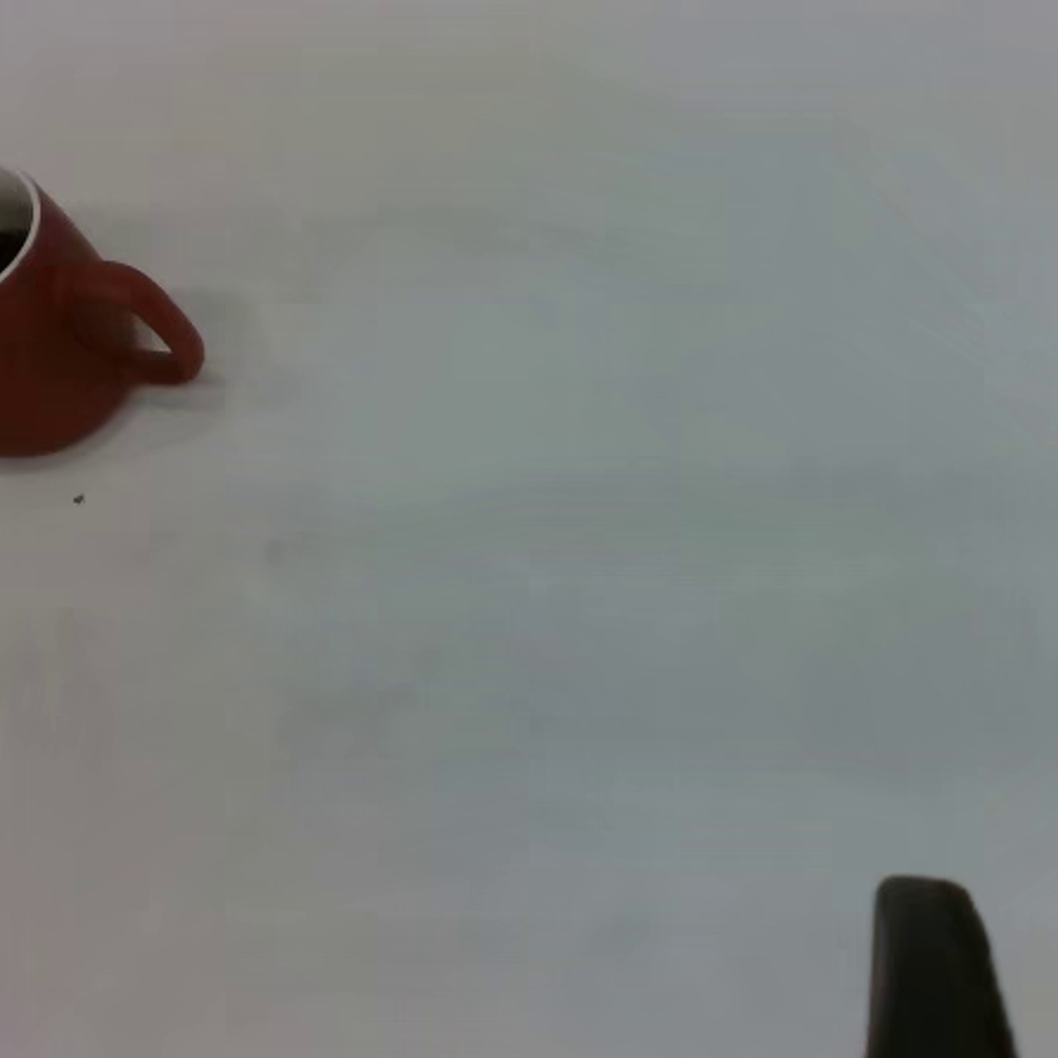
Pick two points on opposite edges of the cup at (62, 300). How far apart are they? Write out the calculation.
Actual size ≈ 9.2 cm
Edge pixels: (62, 212), (62, 447)
Size in pixels = 447 - 212 = 235 px
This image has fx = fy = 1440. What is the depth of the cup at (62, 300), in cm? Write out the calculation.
Distance from the camera = focal length · actual size / size in pixels = 1440 · 9.2 / 235 = 56.4 cm
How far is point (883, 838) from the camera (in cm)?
48.8
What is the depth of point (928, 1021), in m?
0.100
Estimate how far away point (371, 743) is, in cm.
51.1
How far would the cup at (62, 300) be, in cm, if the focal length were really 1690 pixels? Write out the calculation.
Distance from the camera = focal length · actual size / size in pixels = 1690 · 9.2 / 235 = 66.2 cm
